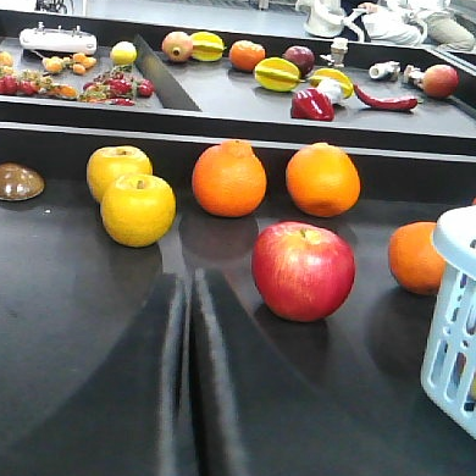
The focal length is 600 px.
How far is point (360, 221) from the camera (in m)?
0.815
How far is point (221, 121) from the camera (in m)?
0.925
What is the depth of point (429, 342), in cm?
49.1
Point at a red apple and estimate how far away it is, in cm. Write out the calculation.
Position in the image: (302, 263)
Edges: (252, 265), (353, 279)
Size in pixels = sqrt((353 - 252)^2 + (279 - 265)^2) = 102 px
Physical size ≈ 9.5 cm
Depth = focal length * physical size / size in pixels = 600 * 9.5 / 102 = 55.9 cm
